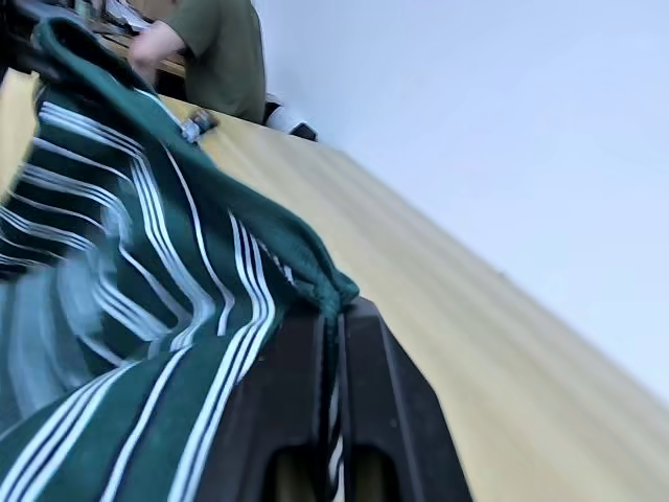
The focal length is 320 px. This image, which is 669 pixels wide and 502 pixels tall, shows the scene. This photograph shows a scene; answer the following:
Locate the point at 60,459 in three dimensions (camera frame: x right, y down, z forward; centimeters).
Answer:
(-9.3, 6.4, 10.6)

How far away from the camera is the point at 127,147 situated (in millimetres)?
161

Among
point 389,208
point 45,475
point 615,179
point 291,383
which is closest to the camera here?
point 291,383

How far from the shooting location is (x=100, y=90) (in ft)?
0.495

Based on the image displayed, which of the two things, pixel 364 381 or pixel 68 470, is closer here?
pixel 364 381

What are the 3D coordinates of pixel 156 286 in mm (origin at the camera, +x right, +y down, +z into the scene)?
(-91, 8, 162)

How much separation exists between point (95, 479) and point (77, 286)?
5.45 inches

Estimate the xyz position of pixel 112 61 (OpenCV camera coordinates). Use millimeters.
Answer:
(-116, -109, 164)

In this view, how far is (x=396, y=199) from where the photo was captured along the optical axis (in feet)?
2.845

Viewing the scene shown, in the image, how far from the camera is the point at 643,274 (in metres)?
0.536

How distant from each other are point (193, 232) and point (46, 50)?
4.69 inches

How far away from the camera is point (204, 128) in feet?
2.296

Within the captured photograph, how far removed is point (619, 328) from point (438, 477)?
0.721 metres

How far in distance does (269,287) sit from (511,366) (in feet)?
1.482

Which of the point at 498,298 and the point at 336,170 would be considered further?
the point at 336,170

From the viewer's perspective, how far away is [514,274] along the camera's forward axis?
696 millimetres

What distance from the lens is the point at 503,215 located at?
0.699 meters

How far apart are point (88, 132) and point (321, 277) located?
0.531ft

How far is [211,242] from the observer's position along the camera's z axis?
0.132 meters

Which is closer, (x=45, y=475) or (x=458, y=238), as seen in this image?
(x=45, y=475)

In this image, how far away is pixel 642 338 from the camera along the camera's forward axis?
54.4cm

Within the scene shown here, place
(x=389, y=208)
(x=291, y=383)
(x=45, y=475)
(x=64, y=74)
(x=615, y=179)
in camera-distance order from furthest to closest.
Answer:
(x=389, y=208) → (x=615, y=179) → (x=64, y=74) → (x=45, y=475) → (x=291, y=383)

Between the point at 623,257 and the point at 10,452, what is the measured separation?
769 millimetres
